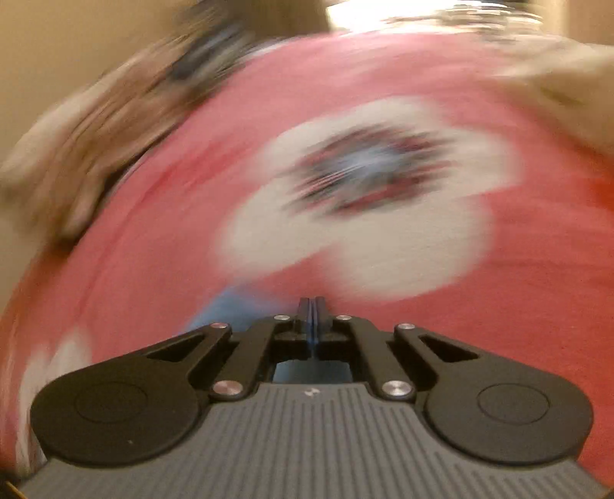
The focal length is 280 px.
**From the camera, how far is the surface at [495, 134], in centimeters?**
approx. 22.0 cm

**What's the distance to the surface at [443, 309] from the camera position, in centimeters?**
approx. 14.1 cm

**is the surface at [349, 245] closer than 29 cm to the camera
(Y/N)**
Y

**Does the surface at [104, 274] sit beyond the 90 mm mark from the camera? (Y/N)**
Y

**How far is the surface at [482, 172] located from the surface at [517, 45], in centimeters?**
approx. 31.5 cm

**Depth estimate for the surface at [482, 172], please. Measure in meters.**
approx. 0.195 m

